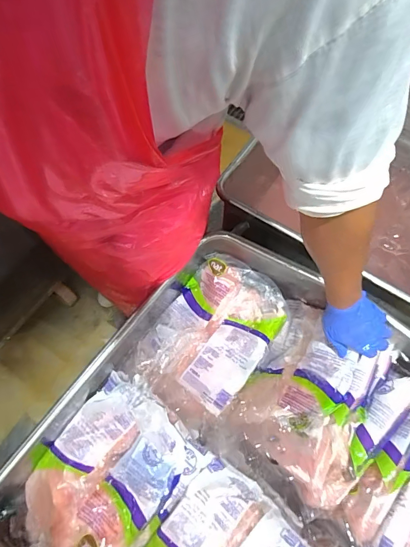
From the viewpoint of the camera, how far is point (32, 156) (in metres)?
0.247

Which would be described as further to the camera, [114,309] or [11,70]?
[114,309]

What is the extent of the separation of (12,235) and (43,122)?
0.867 metres

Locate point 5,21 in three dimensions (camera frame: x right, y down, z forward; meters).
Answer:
(-0.094, -0.119, 0.169)

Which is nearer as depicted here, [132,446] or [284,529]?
[284,529]

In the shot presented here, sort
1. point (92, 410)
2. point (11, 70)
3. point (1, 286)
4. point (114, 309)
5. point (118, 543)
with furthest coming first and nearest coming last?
point (114, 309) > point (1, 286) > point (92, 410) > point (118, 543) > point (11, 70)

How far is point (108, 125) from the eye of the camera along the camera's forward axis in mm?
204

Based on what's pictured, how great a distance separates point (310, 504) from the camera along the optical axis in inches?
24.24

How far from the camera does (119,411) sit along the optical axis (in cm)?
66.5

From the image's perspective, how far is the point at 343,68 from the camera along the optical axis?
0.202 metres

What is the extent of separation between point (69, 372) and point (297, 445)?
929mm

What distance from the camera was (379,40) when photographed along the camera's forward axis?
19.0 cm

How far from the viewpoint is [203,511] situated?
0.601m

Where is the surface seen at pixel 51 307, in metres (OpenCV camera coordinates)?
(-0.582, 0.128, 1.363)

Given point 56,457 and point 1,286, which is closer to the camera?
point 56,457

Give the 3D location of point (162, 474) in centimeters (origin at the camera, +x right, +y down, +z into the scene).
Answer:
(-7.4, 34.9, 62.6)

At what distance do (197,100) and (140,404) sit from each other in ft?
1.854

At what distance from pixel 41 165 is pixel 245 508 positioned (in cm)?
59.2

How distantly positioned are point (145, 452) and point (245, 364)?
24.3 cm

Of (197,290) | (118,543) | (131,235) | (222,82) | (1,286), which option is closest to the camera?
(222,82)

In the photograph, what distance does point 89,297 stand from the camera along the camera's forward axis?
1405 millimetres

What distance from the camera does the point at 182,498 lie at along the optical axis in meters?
0.622

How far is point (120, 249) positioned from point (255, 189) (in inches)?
38.84
